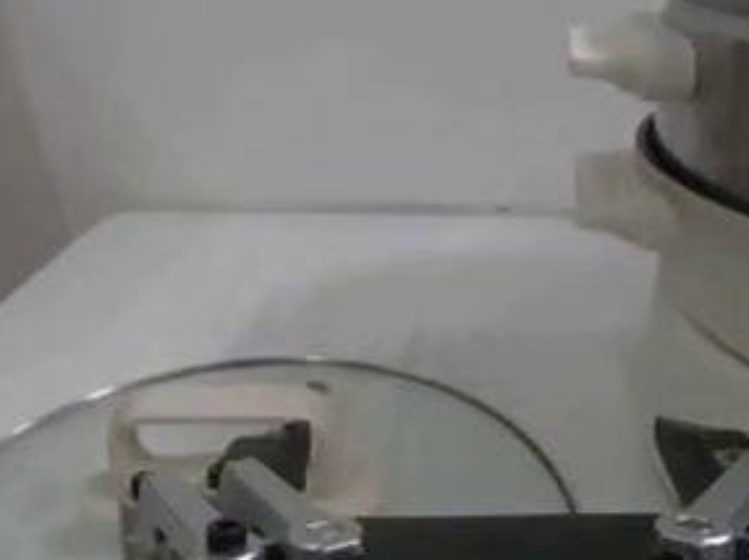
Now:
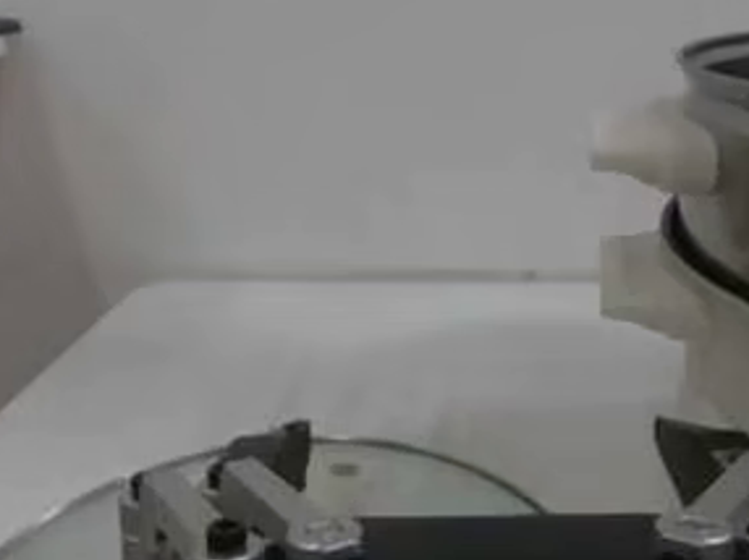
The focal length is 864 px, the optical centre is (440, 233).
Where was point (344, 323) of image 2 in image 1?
[315, 252]
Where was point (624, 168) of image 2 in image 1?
[603, 75]
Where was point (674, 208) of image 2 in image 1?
[649, 124]
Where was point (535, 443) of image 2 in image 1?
[506, 366]
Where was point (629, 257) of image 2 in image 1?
[603, 171]
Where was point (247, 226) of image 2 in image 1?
[217, 156]
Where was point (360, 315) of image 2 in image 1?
[331, 245]
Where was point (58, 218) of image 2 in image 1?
[23, 146]
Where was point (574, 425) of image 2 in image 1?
[545, 349]
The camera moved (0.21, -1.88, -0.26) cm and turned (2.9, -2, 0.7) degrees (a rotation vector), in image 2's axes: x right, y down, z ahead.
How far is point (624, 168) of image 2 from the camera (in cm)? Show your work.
In image 1: (603, 75)
Lens distortion: small
Corrected for the turn = (603, 75) rotated by (-2.9, 2, -0.7) degrees = (631, 117)
Parallax in y = 117 - 168 = -51 px
Pixels from centre = 117 - 233 = -116 px
Depth = (focal length * move down - pixels from centre * move ahead) / parallax = (864 * (-1.88) - (-116) * (-0.26)) / (-51) = (-1624.32 - 30.16) / (-51) = -1654.48 / (-51) = 32.4 cm
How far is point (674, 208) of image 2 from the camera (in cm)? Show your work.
In image 1: (649, 124)
Lens distortion: small
Corrected for the turn = (649, 124) rotated by (-2.9, 2, -0.7) degrees = (679, 165)
Parallax in y = 165 - 208 = -43 px
Pixels from centre = 165 - 233 = -68 px
Depth = (focal length * move down - pixels from centre * move ahead) / parallax = (864 * (-1.88) - (-68) * (-0.26)) / (-43) = (-1624.32 - 17.68) / (-43) = -1642 / (-43) = 38.2 cm
